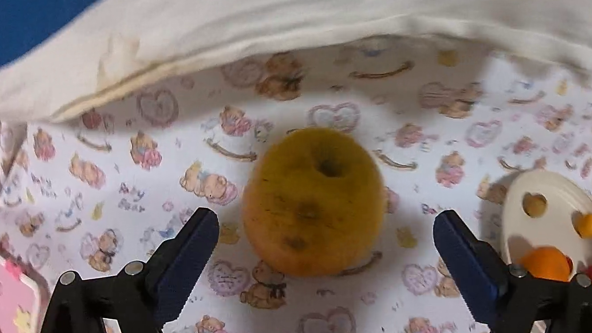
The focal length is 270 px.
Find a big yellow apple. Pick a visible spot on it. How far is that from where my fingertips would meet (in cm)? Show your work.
Where the fingertips would meet: at (323, 204), depth ≈ 13.1 cm
Big yellow apple: at (314, 199), depth ≈ 12.6 cm
Forward = object depth - fingertip depth = 12.6 - 13.1 = -0.5 cm
Right of the fingertips ≈ -0.4 cm
Down from the fingertips ≈ -0.4 cm
Distance = √(forward² + right² + down²) = √((-0.5)² + (-0.4)² + (-0.4)²) = 0.8 cm
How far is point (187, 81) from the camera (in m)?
0.165
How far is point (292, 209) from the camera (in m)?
0.125
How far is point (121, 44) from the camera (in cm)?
8.2
